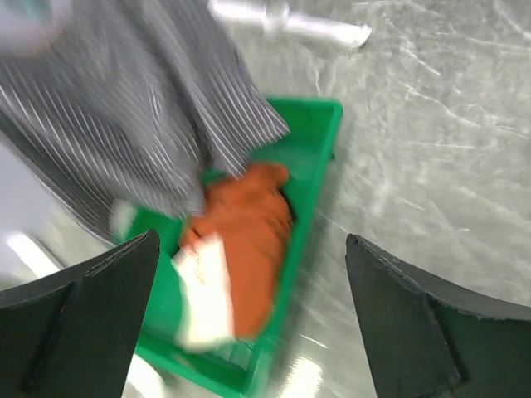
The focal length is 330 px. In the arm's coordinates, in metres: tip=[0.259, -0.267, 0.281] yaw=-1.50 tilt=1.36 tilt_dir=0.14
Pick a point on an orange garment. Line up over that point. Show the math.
Orange garment: at (247, 211)
Where the gripper would land: (322, 318)
Offset right in the picture ≈ -0.082 m
Offset up in the picture ≈ 0.124 m
Picture right, in the arm's axes = (cos(yaw), sin(yaw)) = (cos(-1.50), sin(-1.50)) = (0.071, -0.997)
Picture up, in the arm's axes = (-sin(yaw), cos(yaw)) = (0.997, 0.071)
Move = offset right × picture right + offset up × picture up = -0.082 × (0.071, -0.997) + 0.124 × (0.997, 0.071) = (0.118, 0.091) m
Goal = tip + move = (0.259, -0.267) + (0.118, 0.091) = (0.377, -0.176) m
Distance to move = √(0.118² + 0.091²) = 0.149 m
Lined up already (within 0.02 m)? 0.149 ≥ 0.02, so no
